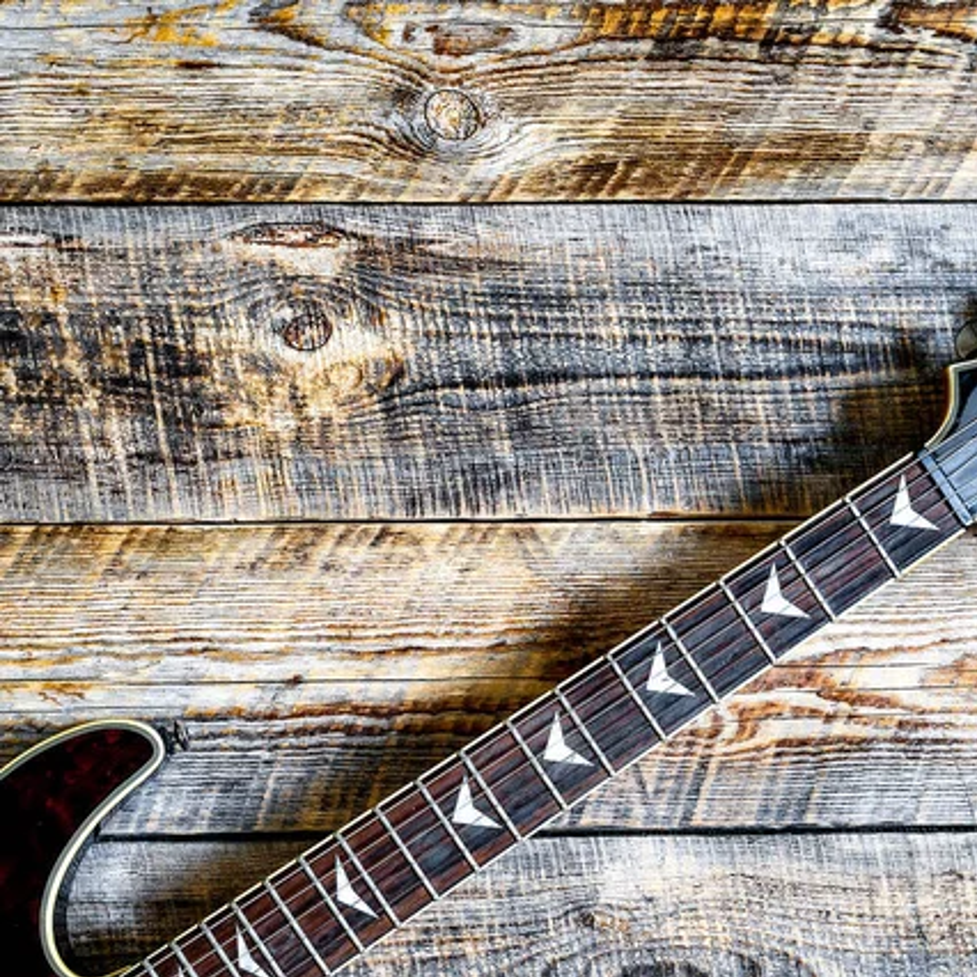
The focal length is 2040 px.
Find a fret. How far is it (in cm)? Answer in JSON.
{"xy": [842, 558], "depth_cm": 94.1}
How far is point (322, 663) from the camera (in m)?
1.008
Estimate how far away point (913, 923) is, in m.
1.015
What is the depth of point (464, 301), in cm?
101.2
